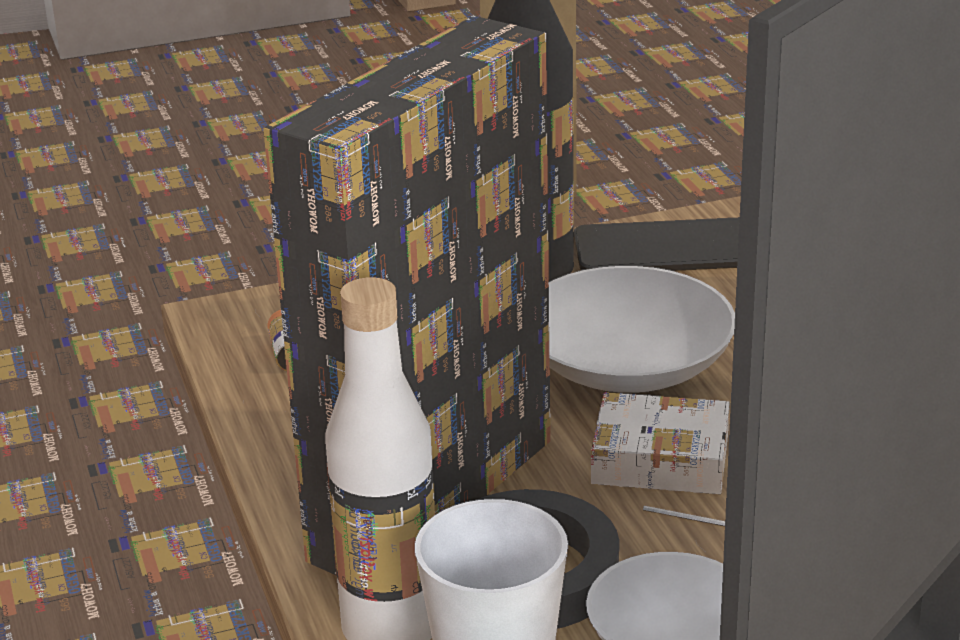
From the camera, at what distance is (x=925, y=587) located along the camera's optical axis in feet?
3.160

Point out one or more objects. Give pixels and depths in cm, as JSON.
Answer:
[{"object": "phone", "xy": [660, 244], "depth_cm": 151.2}]

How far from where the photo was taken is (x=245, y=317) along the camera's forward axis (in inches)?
56.90

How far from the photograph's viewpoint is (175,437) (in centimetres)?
250.0

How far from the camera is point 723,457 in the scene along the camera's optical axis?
4.011ft

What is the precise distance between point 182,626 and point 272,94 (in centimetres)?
154.4

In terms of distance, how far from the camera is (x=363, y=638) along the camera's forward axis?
109.7 cm

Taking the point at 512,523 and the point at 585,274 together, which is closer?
the point at 512,523

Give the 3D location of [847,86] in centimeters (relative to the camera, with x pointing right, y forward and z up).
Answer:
(14.0, 70.5, 8.9)

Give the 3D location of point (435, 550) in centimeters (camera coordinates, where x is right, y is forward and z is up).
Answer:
(-2.5, 102.9, -12.8)

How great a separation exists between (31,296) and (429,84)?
1.901 metres

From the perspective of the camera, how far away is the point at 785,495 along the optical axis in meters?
0.775

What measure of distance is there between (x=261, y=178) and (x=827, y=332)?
2488 millimetres

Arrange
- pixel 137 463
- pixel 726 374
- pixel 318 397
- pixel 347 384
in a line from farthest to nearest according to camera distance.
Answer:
pixel 137 463, pixel 726 374, pixel 318 397, pixel 347 384

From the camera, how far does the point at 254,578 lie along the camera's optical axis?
2233 mm

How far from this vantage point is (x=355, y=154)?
100.7 centimetres

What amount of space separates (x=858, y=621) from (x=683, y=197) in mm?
2211

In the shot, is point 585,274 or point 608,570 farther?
point 585,274
